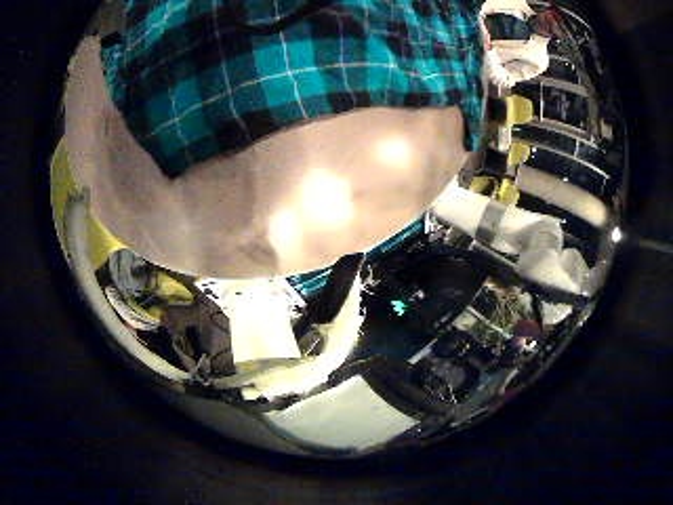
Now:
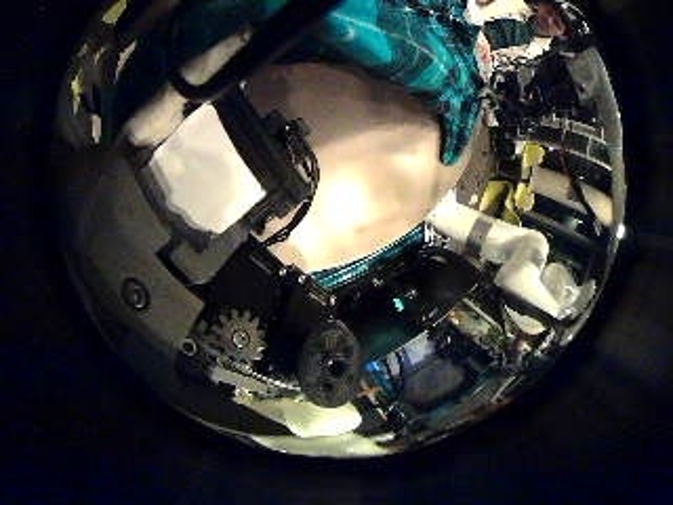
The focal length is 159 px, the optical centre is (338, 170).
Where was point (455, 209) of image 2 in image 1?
[462, 196]
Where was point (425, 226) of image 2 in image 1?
[427, 215]
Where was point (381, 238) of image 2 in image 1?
[384, 228]
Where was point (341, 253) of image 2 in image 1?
[331, 250]
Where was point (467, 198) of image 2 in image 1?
hidden
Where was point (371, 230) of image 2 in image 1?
[372, 216]
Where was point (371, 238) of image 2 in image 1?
[371, 228]
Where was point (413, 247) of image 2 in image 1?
[411, 240]
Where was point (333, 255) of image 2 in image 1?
[318, 253]
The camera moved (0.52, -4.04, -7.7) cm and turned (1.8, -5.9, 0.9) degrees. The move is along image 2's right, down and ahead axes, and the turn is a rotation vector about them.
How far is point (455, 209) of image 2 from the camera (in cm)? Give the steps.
Same point in image 1: (462, 196)
Lens distortion: too large to triangulate
Estimated depth: about 34.2 cm
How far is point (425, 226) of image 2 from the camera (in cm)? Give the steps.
Same point in image 1: (427, 215)
Lens distortion: too large to triangulate
Estimated depth: about 39.7 cm
